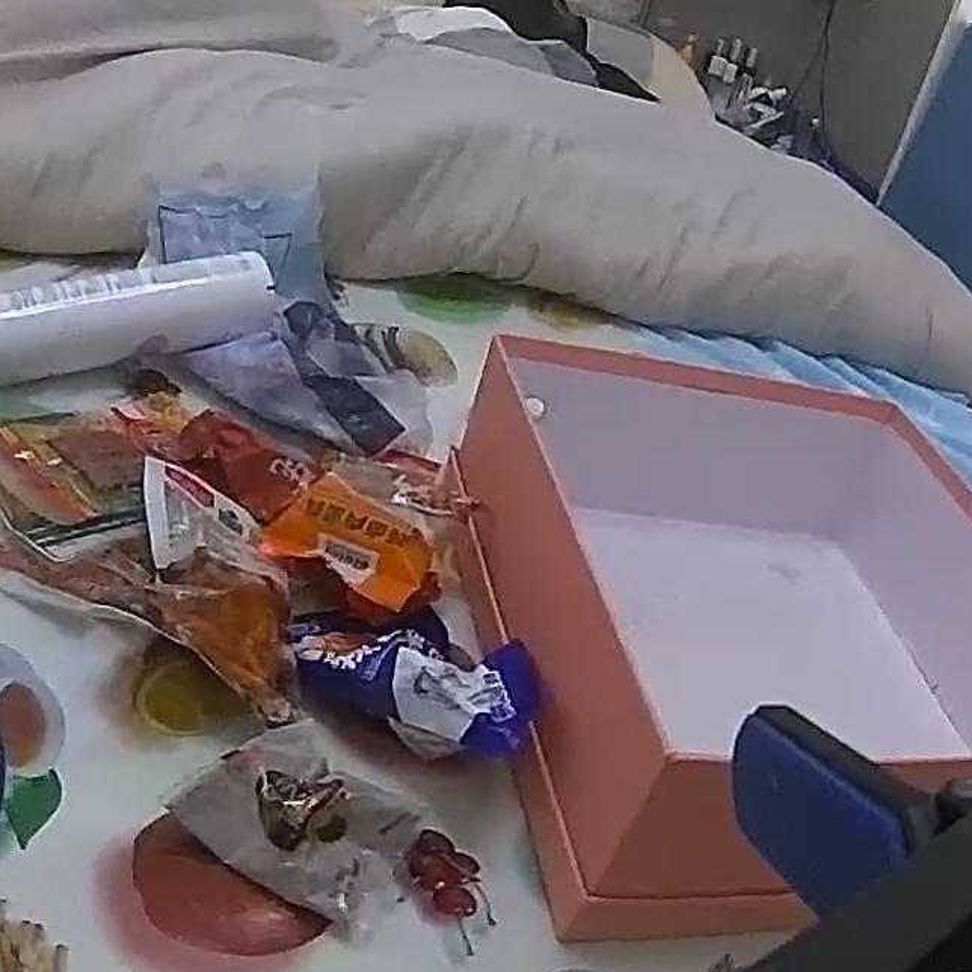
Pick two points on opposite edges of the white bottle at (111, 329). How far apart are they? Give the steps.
Real size ≈ 5.9 cm
Edges: (100, 273), (118, 362)
Size in the image = √((118 - 100)² + (362 - 273)²) = 91 px
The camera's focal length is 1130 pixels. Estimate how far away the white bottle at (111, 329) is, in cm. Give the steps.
Depth = focal length × real size / size in the image = 1130 × 5.9 / 91 = 73.3 cm
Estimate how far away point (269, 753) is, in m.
0.474
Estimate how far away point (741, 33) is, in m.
2.245
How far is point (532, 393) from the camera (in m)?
0.702
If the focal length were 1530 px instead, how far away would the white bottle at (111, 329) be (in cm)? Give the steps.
Depth = focal length × real size / size in the image = 1530 × 5.9 / 91 = 99.2 cm
